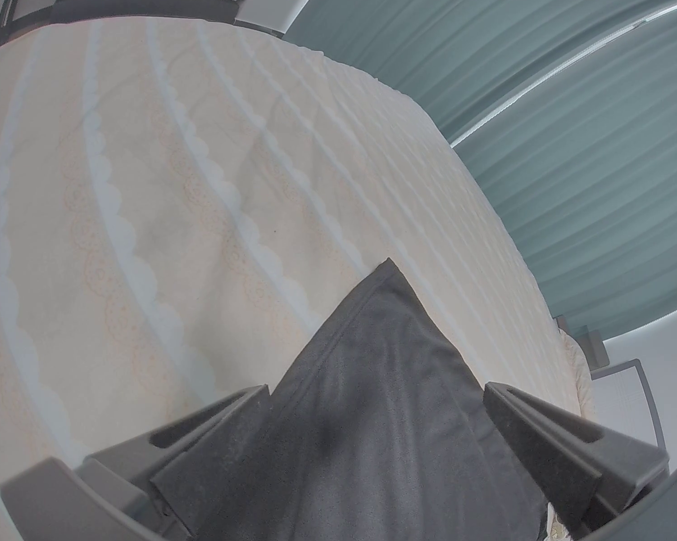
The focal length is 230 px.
Please tell me the depth of the point at 330,75 as seen from the camera. Answer in a sentence.
Answer: The point at 330,75 has a depth from the camera of 16.2 in.
How far is the point at 412,177 beyond the point at 295,82 as seen from the camera? Answer in a sentence.
Answer: The difference in camera distance, the point at 412,177 minus the point at 295,82, is 3.7 in.
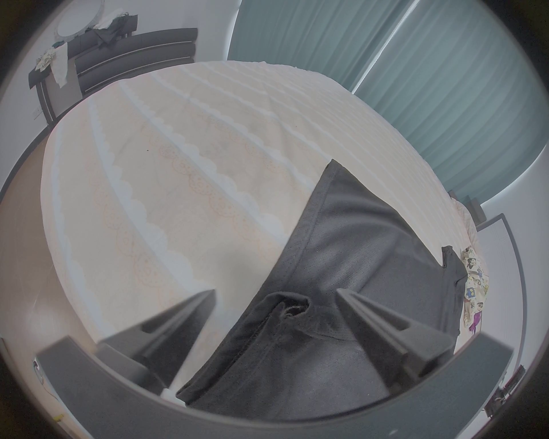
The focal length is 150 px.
Please tell me the depth of the point at 365,265 as seen from the camera. Answer in a sentence.
Answer: The point at 365,265 has a depth from the camera of 5.5 in.
How far is the point at 191,218 beyond the point at 162,297 as seen from the camera? Answer in a sentence.
Answer: The difference in camera distance, the point at 191,218 minus the point at 162,297, is 1.2 in.
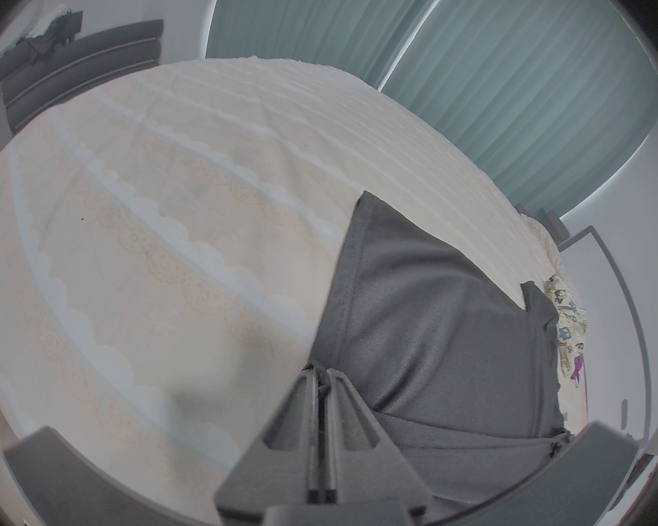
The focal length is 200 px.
Please tell me the depth of the point at 439,336 as seen from the camera. Answer in a sentence.
Answer: The point at 439,336 has a depth from the camera of 5.4 in.
How far is the point at 418,352 beyond the point at 215,272 as seen from the camera? Answer in a sentence.
Answer: The difference in camera distance, the point at 418,352 minus the point at 215,272, is 0.9 in.
